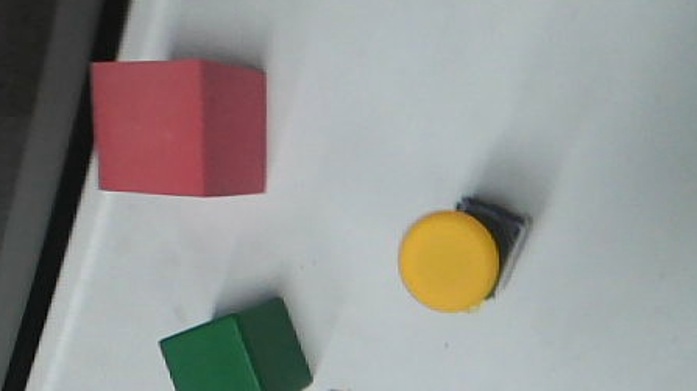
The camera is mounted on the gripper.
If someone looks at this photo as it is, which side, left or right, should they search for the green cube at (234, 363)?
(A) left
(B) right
(A) left
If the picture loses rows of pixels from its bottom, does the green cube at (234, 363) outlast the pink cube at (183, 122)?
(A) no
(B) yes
(A) no
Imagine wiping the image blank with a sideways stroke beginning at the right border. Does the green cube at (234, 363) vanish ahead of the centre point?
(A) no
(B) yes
(A) no
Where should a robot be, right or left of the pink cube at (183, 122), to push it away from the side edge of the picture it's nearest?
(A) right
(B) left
(B) left
